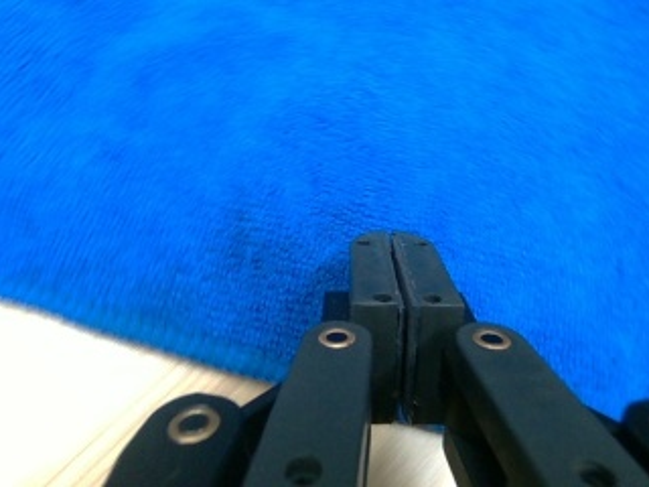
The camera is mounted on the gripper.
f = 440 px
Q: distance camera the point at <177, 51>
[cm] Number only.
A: 14.3
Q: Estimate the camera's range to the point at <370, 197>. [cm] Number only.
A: 12.1
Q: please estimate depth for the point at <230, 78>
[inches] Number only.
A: 5.4
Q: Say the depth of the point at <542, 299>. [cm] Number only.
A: 11.3
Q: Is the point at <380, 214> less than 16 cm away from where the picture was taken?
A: Yes
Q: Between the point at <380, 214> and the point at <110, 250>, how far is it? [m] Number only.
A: 0.069
